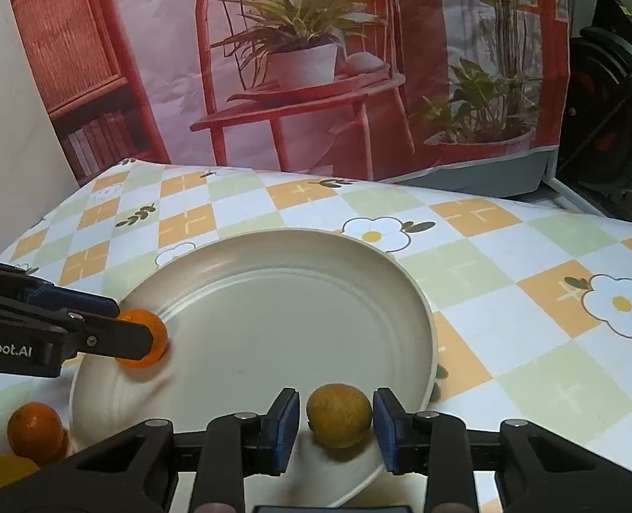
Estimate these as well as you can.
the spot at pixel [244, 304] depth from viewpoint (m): 0.248
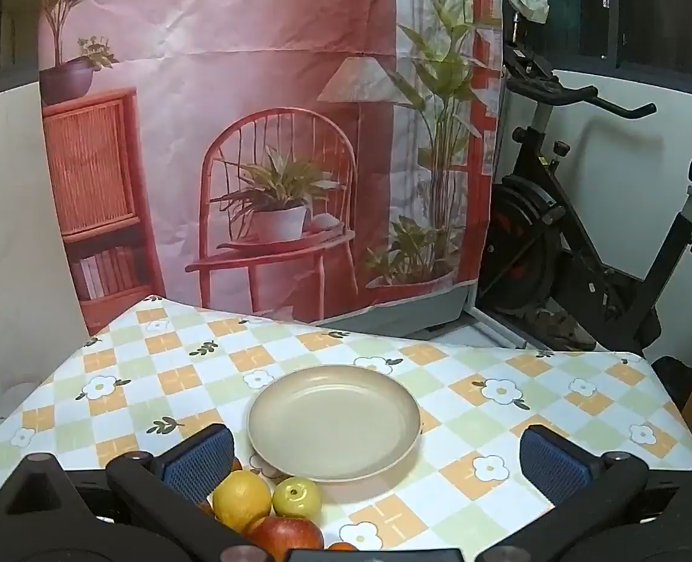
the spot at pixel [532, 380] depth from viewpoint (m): 0.575
